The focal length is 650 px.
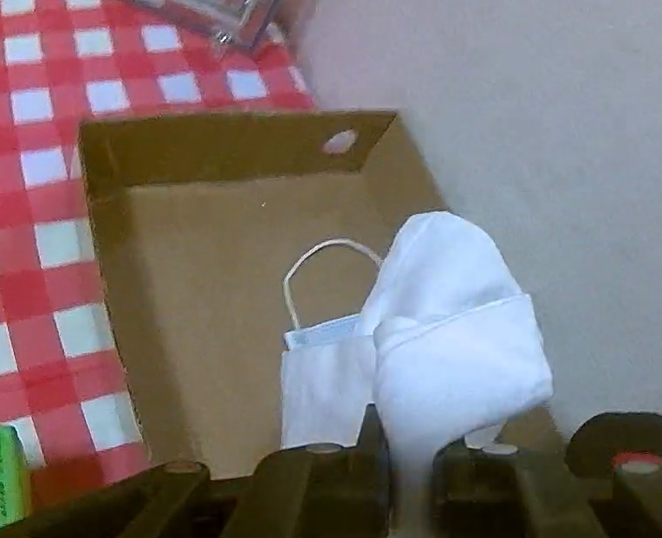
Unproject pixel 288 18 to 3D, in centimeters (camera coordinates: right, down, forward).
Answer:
(-4.0, -21.6, 53.3)

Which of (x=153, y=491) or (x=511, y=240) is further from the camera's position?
(x=511, y=240)

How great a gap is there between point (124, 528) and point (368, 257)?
0.358m

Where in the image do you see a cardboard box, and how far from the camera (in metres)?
(225, 166), 0.405 metres

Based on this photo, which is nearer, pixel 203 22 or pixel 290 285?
pixel 290 285

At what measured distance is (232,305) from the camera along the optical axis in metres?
0.374

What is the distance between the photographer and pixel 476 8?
35.7 centimetres

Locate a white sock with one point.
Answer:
[457, 321]

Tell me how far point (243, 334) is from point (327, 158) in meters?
0.142

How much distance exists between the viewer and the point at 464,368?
0.137 meters

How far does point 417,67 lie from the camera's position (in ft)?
1.339

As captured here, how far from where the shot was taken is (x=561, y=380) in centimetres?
34.4

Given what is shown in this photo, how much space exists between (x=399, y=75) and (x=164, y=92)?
16.6 cm

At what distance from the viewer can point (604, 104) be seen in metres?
0.294

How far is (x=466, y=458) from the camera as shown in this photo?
0.381 ft

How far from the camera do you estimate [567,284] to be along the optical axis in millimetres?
332

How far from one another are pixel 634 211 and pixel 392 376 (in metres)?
0.208

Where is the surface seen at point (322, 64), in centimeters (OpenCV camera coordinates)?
(-0.9, -16.2, 50.0)

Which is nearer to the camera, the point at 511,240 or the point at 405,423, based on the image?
the point at 405,423

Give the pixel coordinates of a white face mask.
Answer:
(320, 382)
